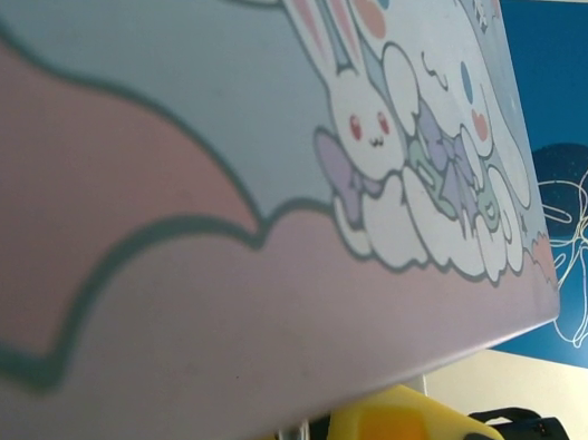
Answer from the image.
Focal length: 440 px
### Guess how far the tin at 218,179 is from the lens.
50 mm

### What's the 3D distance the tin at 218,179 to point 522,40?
560 mm

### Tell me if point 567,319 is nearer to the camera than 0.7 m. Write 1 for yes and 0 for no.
1

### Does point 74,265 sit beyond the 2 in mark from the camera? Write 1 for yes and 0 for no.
0

